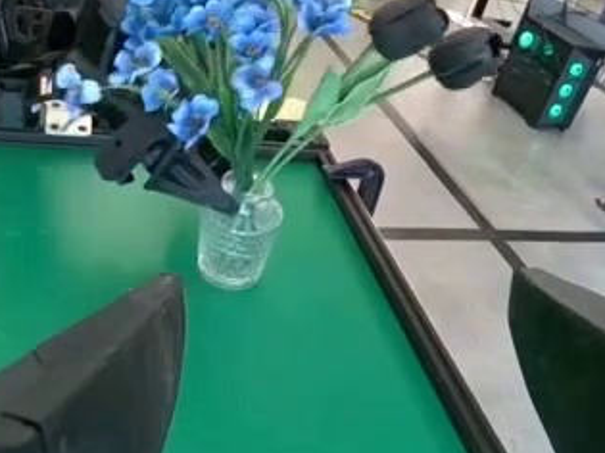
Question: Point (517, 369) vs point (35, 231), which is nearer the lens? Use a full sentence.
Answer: Of point (35, 231) and point (517, 369), the one nearer the lens is point (35, 231).

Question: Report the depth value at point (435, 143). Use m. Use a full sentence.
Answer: Measured from the camera, point (435, 143) is 2.88 metres away.

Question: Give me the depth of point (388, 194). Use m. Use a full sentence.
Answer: Point (388, 194) is at a depth of 2.41 metres.

